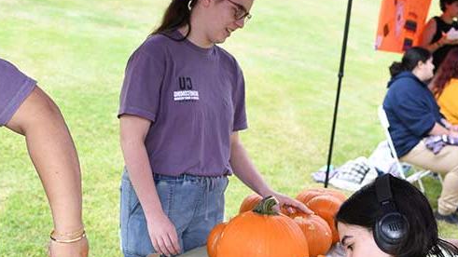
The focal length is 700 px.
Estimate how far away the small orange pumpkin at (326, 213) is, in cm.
318.2
